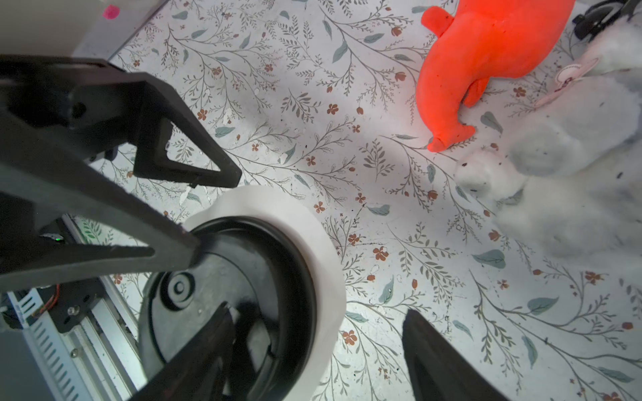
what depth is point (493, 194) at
It's 24.4cm away.
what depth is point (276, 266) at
It's 10.1cm away.
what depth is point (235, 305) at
It's 9.6cm away.
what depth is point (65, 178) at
It's 7.1cm away.
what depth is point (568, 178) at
It's 18.3cm away.
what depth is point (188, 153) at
It's 34.4cm away.
